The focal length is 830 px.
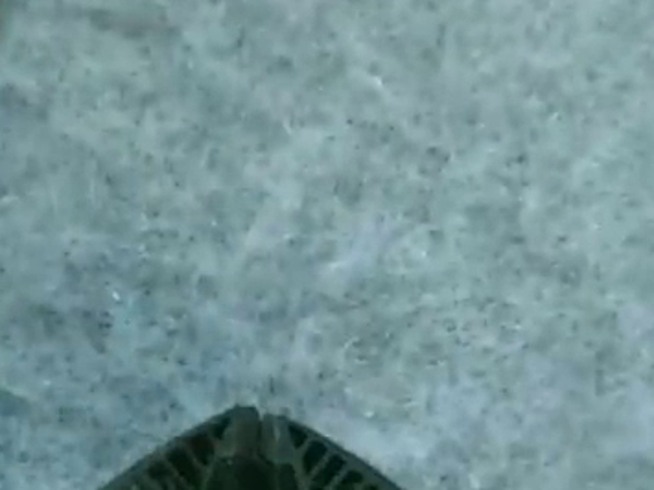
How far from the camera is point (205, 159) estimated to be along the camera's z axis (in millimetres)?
141

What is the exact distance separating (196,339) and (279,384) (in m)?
0.02

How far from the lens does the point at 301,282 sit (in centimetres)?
13.7

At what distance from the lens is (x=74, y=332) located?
0.14 metres

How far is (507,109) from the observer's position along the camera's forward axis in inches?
5.53

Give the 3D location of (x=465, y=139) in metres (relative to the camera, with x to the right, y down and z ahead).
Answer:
(0.023, -0.018, 0.140)

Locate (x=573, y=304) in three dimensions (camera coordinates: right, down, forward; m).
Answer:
(0.040, 0.010, 0.135)

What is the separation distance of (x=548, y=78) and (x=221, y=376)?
7.4cm

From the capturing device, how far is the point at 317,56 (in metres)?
0.14

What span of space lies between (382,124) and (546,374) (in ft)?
0.16

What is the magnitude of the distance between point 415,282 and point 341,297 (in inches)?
0.49

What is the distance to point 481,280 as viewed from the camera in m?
0.14

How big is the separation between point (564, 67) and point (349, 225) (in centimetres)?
4.5

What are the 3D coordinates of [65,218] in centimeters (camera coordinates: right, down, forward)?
(-4.4, -0.5, 14.1)

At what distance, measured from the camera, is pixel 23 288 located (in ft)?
0.46

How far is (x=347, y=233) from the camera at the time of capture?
13.8 cm

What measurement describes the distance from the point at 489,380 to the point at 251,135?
0.06m

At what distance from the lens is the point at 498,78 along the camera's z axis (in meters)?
0.14
